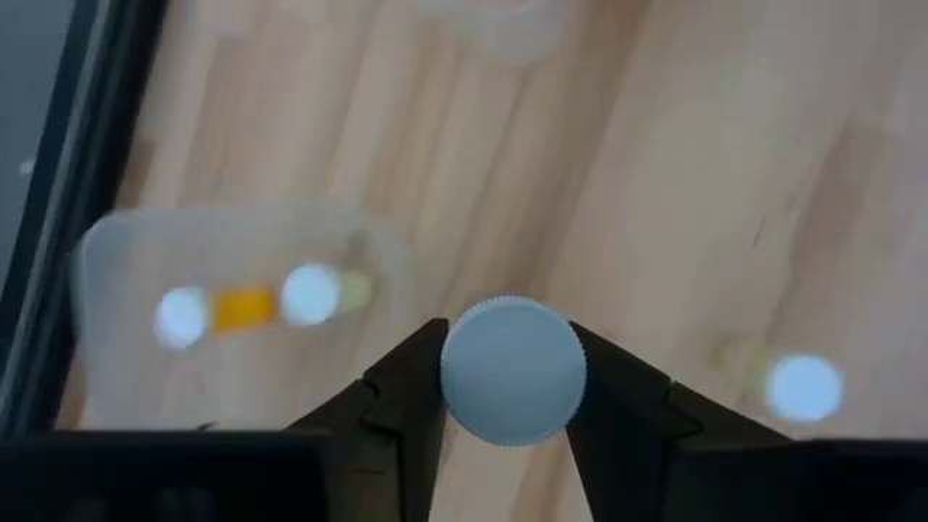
How close are the fingertips to the white cap @ column 514, row 369, distance-wise? In inches, please. Format: JSON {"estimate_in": 1.1}
